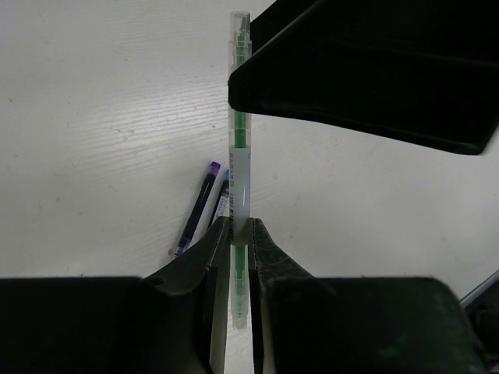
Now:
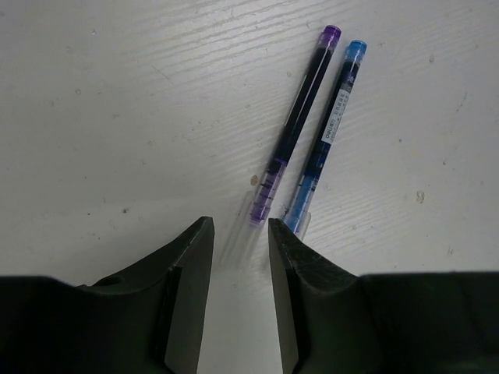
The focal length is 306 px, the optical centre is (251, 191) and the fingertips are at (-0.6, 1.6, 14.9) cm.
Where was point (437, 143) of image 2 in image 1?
[285, 225]
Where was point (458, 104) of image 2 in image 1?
[295, 201]
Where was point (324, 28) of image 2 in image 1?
[211, 162]
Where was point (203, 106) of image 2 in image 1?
[137, 206]
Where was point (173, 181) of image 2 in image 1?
[117, 253]
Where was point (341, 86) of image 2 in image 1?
[222, 194]
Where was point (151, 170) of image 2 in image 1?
[102, 246]
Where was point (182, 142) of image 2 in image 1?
[123, 228]
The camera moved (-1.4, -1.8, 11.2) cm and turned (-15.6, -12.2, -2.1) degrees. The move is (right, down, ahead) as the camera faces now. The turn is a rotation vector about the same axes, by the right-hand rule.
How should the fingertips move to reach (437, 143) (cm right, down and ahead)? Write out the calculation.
Match in image 1: (285, 225)
Lens distortion: small
Without the rotation = (285, 225) rotated by (15.6, 12.2, 2.1) degrees = (355, 143)
Parallax in x = 355 − 437 = -82 px
Pixels from centre = 355 − 251 = 104 px
Depth = (focal length × move right − pixels from centre × move ahead) / parallax = (306 × (-1.4) − 104 × 11.2) / (-82) = (-428.4 − 1164.8) / (-82) = -1593.2 / (-82) = 19.4 cm
Right of the camera = (x − centre x) × depth / focal length = (437 − 251) × 19.4 / 306 = 11.8 cm
Down from the camera = (y − centre y) × depth / focal length = (143 − 191) × 19.4 / 306 = -3.0 cm
From the fingertips = (right, down, depth) − fingertips = (11.8, -3.0, 19.4) − (-0.6, 1.6, 14.9) = (12.4, -4.6, 4.5) cm
Between the fingers? no
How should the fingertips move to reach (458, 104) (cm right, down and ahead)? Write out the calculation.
Match in image 1: (295, 201)
Lens distortion: small
Without the rotation = (295, 201) rotated by (15.6, 12.2, 2.1) degrees = (369, 117)
Parallax in x = 369 − 458 = -89 px
Pixels from centre = 369 − 251 = 118 px
Depth = (focal length × move right − pixels from centre × move ahead) / parallax = (306 × (-1.4) − 118 × 11.2) / (-89) = (-428.4 − 1321.6) / (-89) = -1750 / (-89) = 19.7 cm
Right of the camera ≈ 13.5 cm
Down from the camera ≈ -5.7 cm
From the fingertips = (right, down, depth) − fingertips = (13.5, -5.7, 19.7) − (-0.6, 1.6, 14.9) = (14.1, -7.3, 4.8) cm
Between the fingers? no
